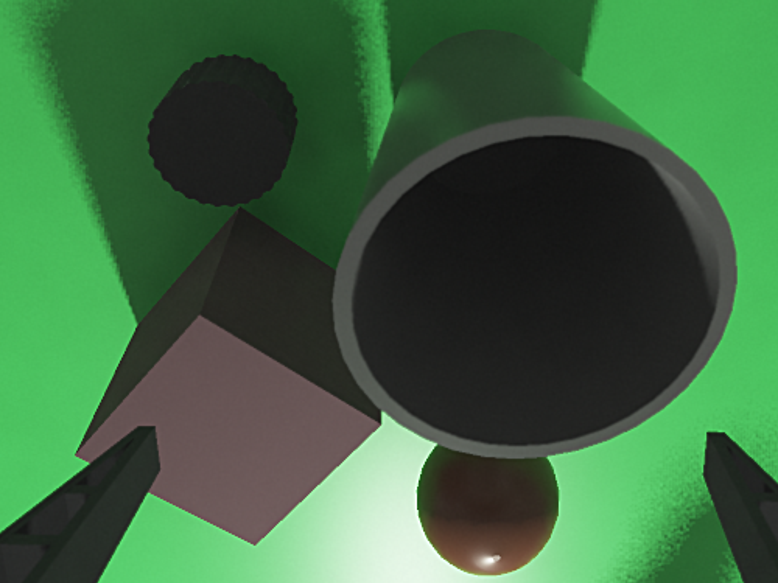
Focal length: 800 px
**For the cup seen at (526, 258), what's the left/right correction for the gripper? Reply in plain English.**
Close to 0.8 in right.

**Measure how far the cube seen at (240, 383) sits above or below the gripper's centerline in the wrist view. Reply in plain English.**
Roughly 0.1 in up.

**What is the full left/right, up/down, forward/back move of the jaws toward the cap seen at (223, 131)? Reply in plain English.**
The move is 2.0 in left, 2.2 in up and 1.6 in forward.

